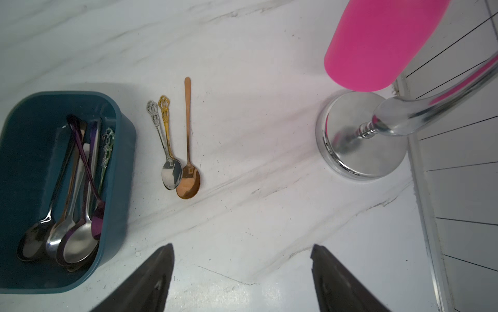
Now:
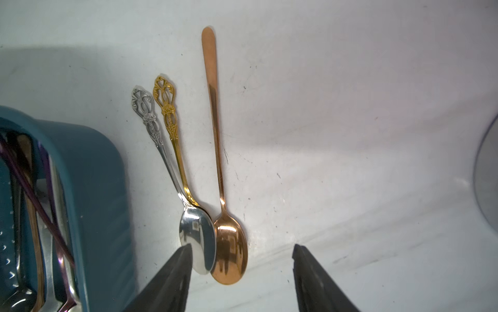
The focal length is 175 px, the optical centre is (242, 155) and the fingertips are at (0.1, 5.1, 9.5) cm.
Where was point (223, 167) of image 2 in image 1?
[190, 138]
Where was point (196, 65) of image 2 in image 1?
[181, 91]
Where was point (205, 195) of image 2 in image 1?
[178, 153]
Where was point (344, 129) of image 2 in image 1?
[251, 119]
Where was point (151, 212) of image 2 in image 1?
[146, 164]
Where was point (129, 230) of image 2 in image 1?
[131, 173]
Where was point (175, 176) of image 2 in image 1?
[164, 143]
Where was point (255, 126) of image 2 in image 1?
[208, 118]
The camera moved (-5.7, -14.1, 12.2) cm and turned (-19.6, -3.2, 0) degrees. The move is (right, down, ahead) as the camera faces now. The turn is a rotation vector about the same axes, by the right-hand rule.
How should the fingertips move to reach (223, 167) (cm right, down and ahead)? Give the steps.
In image 1: (190, 138)
Lens distortion: small
Corrected for the turn = (190, 138) rotated by (19.6, 3.2, 0) degrees = (196, 74)
Shift in y = 74 − 167 = -93 px
Pixels from centre = 74 − 155 = -81 px
Depth = (focal length × move down − pixels from centre × move ahead) / shift = (175 × (-14.1) − (-81) × 12.2) / (-93) = (-2467.5 − (-988.2)) / (-93) = -1479.3 / (-93) = 15.9 cm
Right of the camera ≈ -1.7 cm
Down from the camera ≈ 0.9 cm
Offset = (right, down, depth) − fingertips = (-1.7, 0.9, 15.9) − (0.1, 5.1, 9.5) = (-1.8, -4.2, 6.4) cm
Between the fingers? no
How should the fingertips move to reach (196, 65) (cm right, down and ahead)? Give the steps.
In image 1: (181, 91)
Lens distortion: small, but non-square pixels can throw off triangulation
Depth by eye ≈ 15.3 cm
Right of the camera ≈ -4.0 cm
Down from the camera ≈ -7.4 cm
Offset = (right, down, depth) − fingertips = (-4.0, -7.4, 15.3) − (0.1, 5.1, 9.5) = (-4.1, -12.5, 5.8) cm
Between the fingers? no
